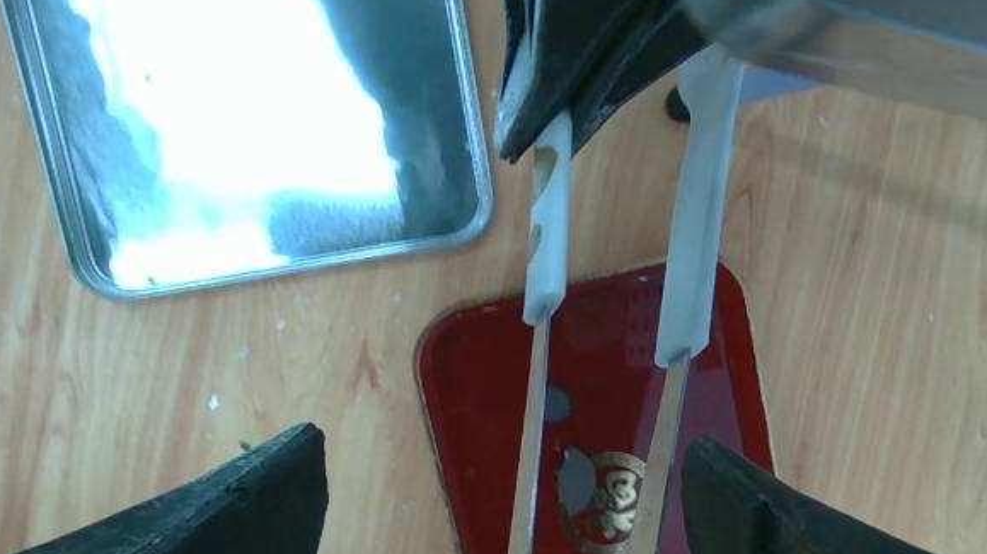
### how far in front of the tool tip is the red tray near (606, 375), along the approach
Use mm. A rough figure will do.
148 millimeters

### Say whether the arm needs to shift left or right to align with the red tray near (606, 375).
right

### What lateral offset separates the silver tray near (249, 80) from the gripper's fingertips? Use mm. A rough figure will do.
left by 120 millimeters

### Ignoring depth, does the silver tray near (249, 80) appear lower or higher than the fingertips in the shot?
higher

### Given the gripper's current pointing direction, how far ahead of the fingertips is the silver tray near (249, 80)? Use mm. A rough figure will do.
220 millimeters

